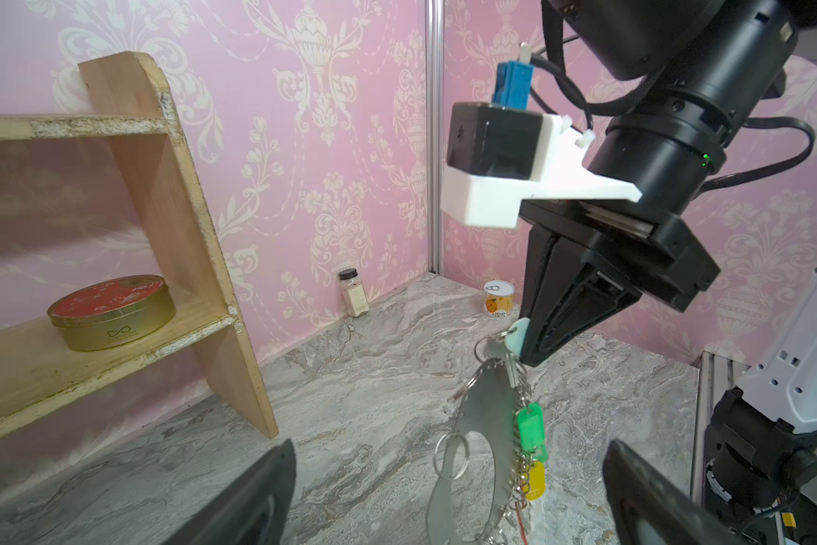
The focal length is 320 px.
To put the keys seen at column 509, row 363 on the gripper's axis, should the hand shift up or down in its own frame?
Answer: down
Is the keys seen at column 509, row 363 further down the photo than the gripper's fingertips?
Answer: no
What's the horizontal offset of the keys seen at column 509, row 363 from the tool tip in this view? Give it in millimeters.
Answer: right by 41
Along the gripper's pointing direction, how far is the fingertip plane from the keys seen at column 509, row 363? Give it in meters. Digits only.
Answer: 0.095
